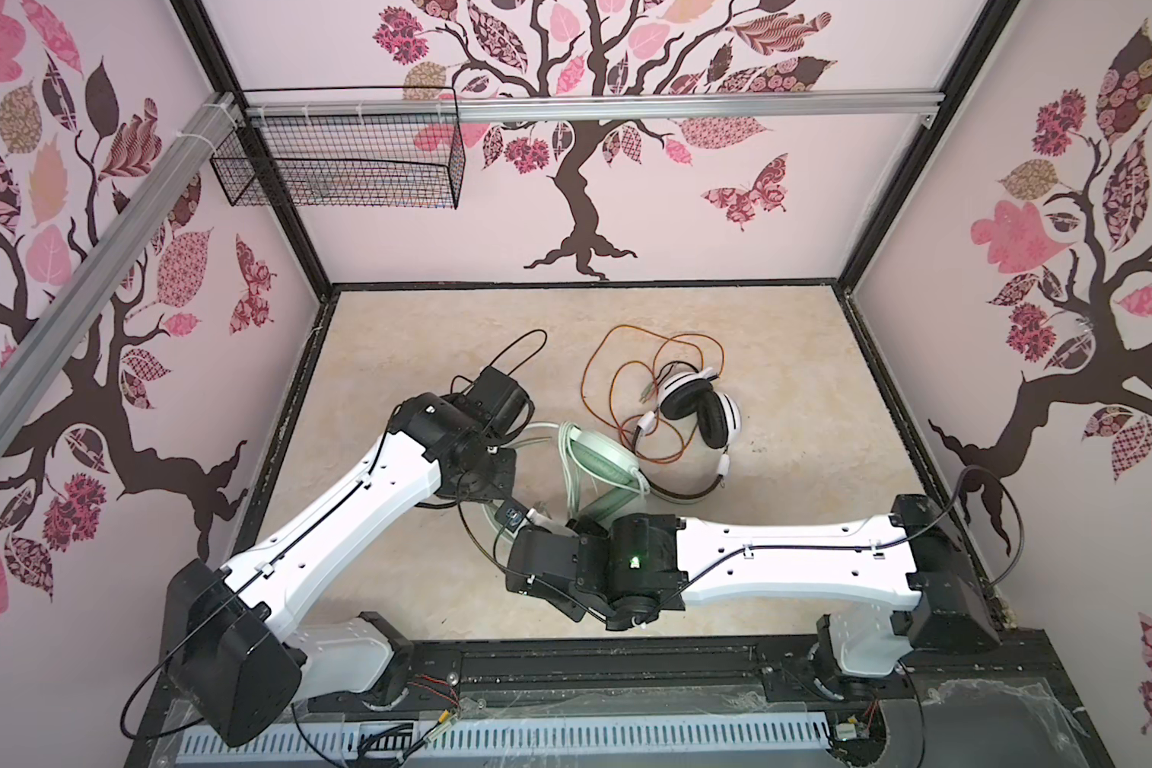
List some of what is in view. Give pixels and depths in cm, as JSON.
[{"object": "black base mounting rail", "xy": [542, 674], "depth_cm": 77.2}]
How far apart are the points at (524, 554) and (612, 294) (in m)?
0.799
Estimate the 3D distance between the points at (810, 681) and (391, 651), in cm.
55.2
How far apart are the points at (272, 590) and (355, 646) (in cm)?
22.2
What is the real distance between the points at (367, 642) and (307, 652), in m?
0.144
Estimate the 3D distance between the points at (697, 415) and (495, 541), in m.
0.522
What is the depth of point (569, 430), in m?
0.764
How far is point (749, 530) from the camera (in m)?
0.469
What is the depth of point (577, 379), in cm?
107.5
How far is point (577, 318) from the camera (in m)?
1.176
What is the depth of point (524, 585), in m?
0.513
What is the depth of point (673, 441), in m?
0.987
